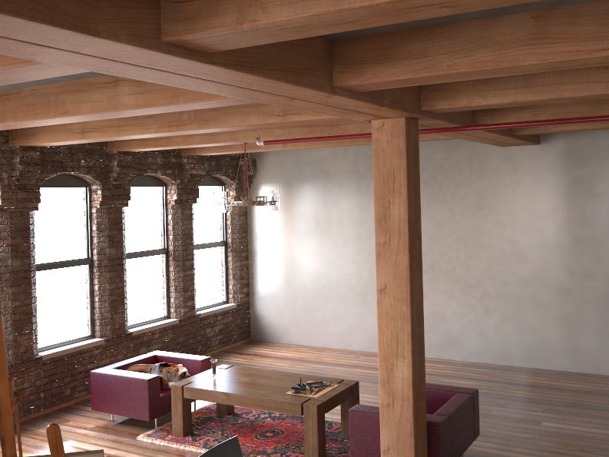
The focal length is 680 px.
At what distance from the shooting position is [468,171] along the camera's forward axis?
978 cm

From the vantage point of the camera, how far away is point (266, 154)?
1149 centimetres

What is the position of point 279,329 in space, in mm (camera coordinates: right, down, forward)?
(-425, 1702, 11563)

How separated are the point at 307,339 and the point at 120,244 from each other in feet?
12.0

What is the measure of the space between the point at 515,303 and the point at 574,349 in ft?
3.17

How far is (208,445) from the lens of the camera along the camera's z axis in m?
6.93

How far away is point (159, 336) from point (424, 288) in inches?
155

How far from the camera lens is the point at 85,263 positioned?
8891 millimetres

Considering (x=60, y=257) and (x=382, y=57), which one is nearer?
(x=382, y=57)

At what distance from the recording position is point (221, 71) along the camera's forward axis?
312cm

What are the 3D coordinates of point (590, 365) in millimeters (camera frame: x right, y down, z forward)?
(3814, 1816, 9116)

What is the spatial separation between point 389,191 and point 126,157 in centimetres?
474

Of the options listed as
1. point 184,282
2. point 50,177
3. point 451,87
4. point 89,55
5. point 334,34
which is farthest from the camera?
point 184,282

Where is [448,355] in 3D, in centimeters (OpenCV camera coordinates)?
(213, 187, 1010)

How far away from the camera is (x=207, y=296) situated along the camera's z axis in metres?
11.1

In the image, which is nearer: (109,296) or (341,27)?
(341,27)

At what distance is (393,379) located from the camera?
5459 mm

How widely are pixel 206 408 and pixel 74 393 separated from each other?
1.75 meters

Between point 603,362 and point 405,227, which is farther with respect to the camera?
point 603,362

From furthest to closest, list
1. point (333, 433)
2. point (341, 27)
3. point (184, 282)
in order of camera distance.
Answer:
point (184, 282), point (333, 433), point (341, 27)

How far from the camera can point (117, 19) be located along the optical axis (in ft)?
8.12

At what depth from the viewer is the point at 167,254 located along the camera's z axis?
33.6 ft

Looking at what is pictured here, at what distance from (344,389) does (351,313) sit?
4.06 m
